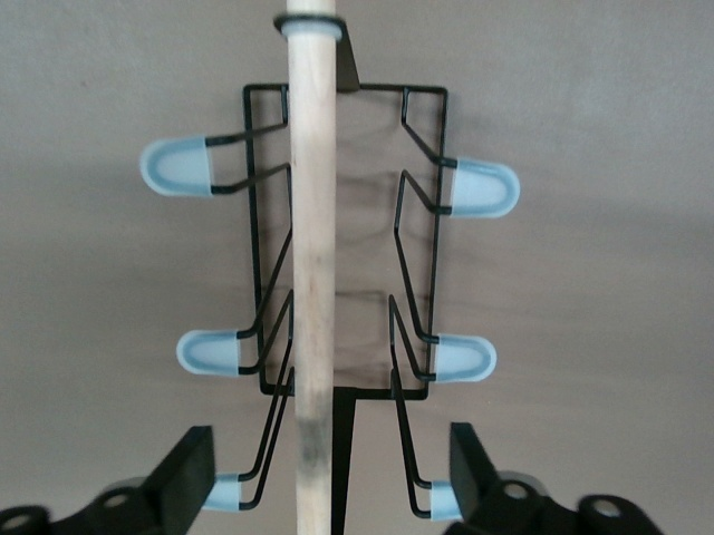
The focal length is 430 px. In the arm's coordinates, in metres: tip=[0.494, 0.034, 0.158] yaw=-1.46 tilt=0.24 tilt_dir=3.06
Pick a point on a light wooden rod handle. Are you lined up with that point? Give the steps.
Light wooden rod handle: at (314, 280)
Spot straight below the gripper: (333, 435)
Error right in the picture ≈ -0.003 m
Error up in the picture ≈ 0.067 m
Picture right, in the arm's axes = (cos(yaw), sin(yaw)) = (cos(-1.46), sin(-1.46)) = (0.111, -0.994)
Picture up, in the arm's axes = (-sin(yaw), cos(yaw)) = (0.994, 0.111)
Move = error right × picture right + error up × picture up = -0.003 × (0.111, -0.994) + 0.067 × (0.994, 0.111) = (0.066, 0.010) m
New position = tip + move = (0.494, 0.034) + (0.066, 0.010) = (0.560, 0.044) m
Length of the move = √(0.066² + 0.010²) = 0.067 m
Lined up (within 0.02 m)? 0.067 ≥ 0.02, so no
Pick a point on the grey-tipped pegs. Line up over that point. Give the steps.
Grey-tipped pegs: at (174, 166)
Spot straight below the gripper: (333, 435)
Error right in the picture ≈ -0.051 m
Error up in the picture ≈ 0.099 m
Picture right, in the arm's axes = (cos(yaw), sin(yaw)) = (cos(-1.46), sin(-1.46)) = (0.111, -0.994)
Picture up, in the arm's axes = (-sin(yaw), cos(yaw)) = (0.994, 0.111)
Move = error right × picture right + error up × picture up = -0.051 × (0.111, -0.994) + 0.099 × (0.994, 0.111) = (0.093, 0.062) m
New position = tip + move = (0.494, 0.034) + (0.093, 0.062) = (0.587, 0.096) m
Length of the move = √(0.093² + 0.062²) = 0.112 m
Lined up already (within 0.02 m)? 0.112 ≥ 0.02, so no
